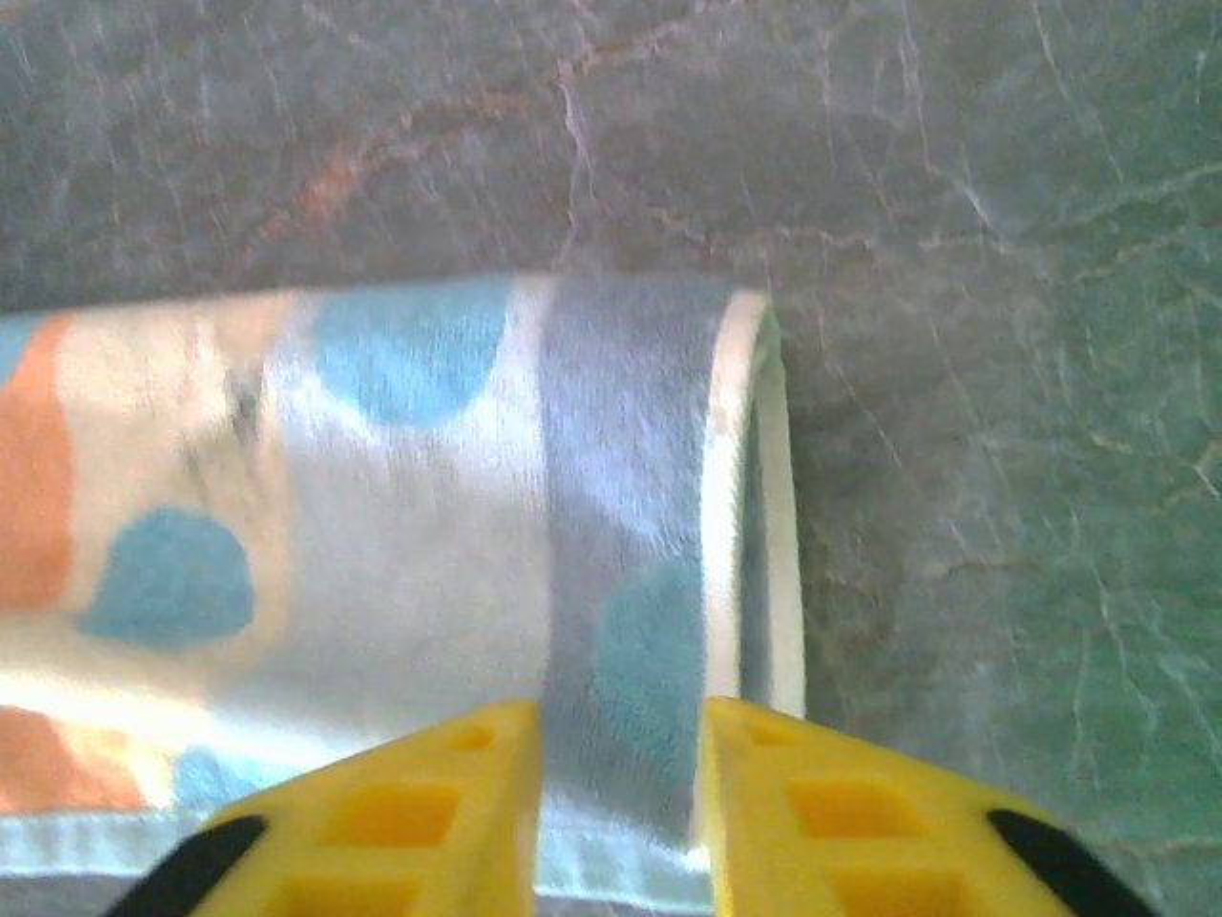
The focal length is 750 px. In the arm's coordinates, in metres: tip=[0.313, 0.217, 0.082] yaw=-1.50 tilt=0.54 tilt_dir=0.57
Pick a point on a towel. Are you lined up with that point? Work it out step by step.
Towel: at (312, 524)
Going straight down, the gripper lands at: (665, 678)
Gap right in the image ≈ -0.075 m
Gap up in the image ≈ 0.021 m
Image right, in the arm's axes = (cos(yaw), sin(yaw)) = (cos(-1.50), sin(-1.50)) = (0.071, -0.997)
Image up, in the arm's axes = (-sin(yaw), cos(yaw)) = (0.997, 0.071)
Move = gap right * image right + gap up * image up = -0.075 * (0.071, -0.997) + 0.021 * (0.997, 0.071) = (0.016, 0.076) m
Goal = tip + move = (0.313, 0.217) + (0.016, 0.076) = (0.329, 0.293) m
Length of the move = sqrt(0.016^2 + 0.076^2) = 0.078 m
Lined up (within 0.02 m)? 0.078 >= 0.02, so no
